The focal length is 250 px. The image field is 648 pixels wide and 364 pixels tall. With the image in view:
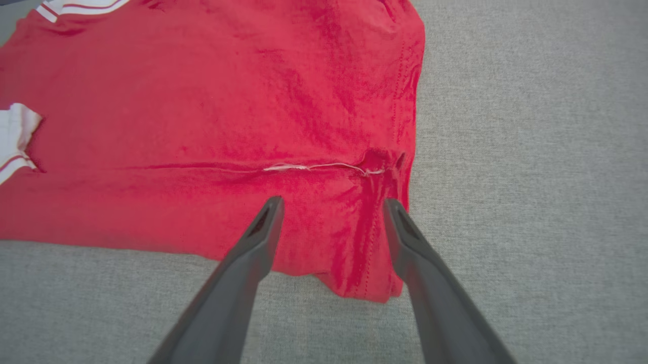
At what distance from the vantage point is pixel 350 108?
6.59 inches

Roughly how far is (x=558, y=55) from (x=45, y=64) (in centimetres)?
48.2

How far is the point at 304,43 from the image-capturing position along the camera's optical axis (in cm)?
19.8

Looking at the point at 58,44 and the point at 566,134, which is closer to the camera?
the point at 566,134

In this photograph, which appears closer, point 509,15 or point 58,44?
point 509,15

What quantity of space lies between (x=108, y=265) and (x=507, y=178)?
271 millimetres

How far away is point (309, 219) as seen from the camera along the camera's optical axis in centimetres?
15.2

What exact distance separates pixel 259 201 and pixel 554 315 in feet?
0.60

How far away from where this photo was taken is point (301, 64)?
0.622 feet

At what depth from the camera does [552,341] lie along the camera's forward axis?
0.424 ft

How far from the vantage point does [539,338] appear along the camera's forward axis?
0.13 meters

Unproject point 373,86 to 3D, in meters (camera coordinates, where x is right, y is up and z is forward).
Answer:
(0.035, 0.065, 0.171)

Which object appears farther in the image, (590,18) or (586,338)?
(590,18)

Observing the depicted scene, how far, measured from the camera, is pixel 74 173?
0.18 meters

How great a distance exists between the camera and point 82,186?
181mm

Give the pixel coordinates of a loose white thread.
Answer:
(313, 167)

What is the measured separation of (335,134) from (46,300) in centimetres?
23.5

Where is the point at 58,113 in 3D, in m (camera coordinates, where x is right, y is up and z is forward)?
(-0.237, 0.061, 0.213)
